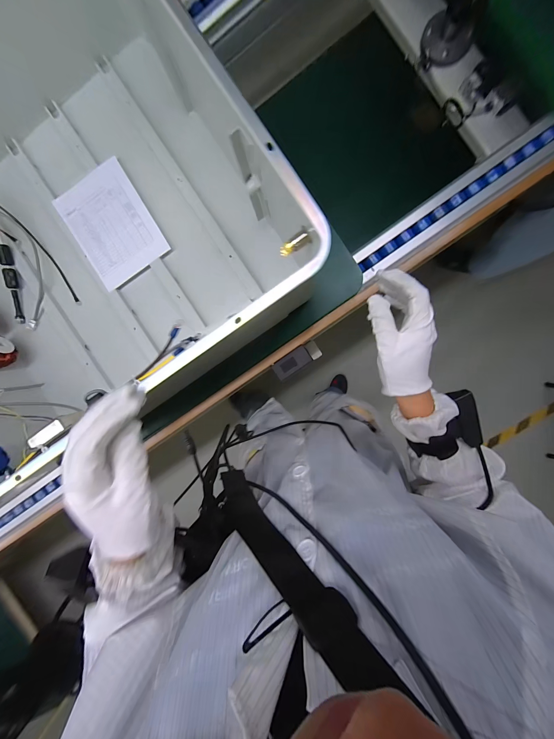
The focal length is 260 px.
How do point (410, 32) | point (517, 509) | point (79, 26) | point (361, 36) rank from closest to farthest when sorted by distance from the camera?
1. point (517, 509)
2. point (79, 26)
3. point (410, 32)
4. point (361, 36)

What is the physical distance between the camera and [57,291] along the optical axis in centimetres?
54.1

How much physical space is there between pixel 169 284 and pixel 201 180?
20.0 centimetres

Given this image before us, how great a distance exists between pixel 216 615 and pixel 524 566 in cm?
23.3

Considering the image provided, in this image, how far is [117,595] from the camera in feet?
0.926

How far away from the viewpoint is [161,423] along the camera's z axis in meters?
0.588

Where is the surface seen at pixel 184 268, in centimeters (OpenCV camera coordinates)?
(-17.9, -19.6, 50.5)

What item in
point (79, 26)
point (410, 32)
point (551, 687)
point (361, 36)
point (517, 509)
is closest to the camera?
point (551, 687)

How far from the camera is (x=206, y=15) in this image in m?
0.526

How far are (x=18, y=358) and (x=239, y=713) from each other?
0.698 meters

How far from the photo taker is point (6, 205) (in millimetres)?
517

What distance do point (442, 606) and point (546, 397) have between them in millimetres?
1468

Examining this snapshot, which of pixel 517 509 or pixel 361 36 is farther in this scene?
pixel 361 36

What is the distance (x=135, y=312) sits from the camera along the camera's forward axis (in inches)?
20.81

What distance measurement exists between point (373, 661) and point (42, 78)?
37.99 inches

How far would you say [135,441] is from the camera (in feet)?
0.669

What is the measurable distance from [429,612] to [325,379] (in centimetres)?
111.5

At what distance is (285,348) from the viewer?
54.4cm

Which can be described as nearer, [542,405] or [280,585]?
[280,585]

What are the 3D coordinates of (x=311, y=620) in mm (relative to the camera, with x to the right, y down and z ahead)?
(24, 174, 181)

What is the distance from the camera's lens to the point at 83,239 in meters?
0.517

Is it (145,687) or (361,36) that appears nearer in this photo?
(145,687)

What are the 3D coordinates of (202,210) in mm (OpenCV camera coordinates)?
(-140, -299, 490)
